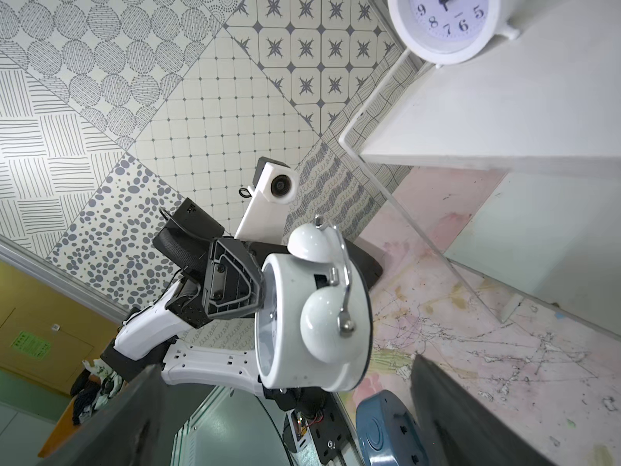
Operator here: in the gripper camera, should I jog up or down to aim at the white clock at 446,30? up
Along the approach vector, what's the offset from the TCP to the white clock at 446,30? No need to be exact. about 7 inches
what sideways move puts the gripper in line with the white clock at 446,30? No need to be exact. 5 inches right
